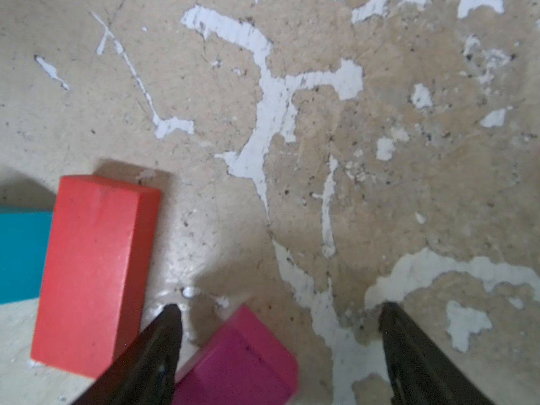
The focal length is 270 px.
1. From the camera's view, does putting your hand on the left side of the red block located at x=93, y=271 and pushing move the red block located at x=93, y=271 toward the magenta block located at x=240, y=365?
yes
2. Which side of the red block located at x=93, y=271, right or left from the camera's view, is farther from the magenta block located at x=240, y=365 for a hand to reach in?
left
